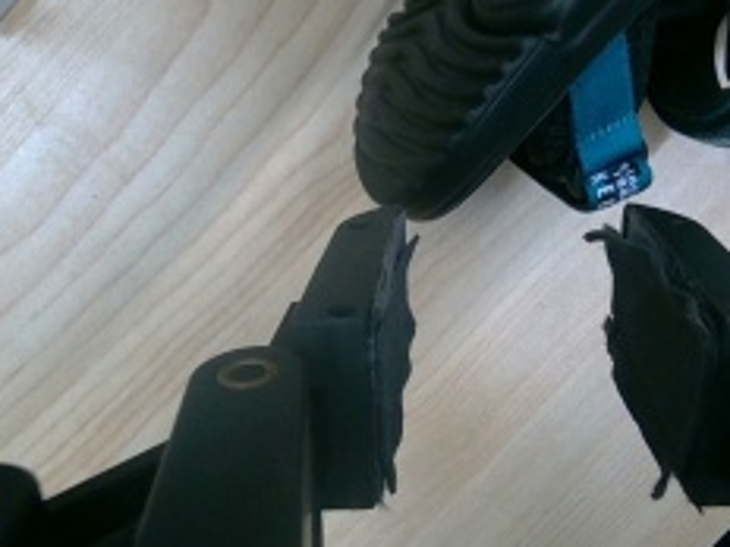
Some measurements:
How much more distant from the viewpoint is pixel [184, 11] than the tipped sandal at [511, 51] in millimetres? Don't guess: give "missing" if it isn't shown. 77 mm.
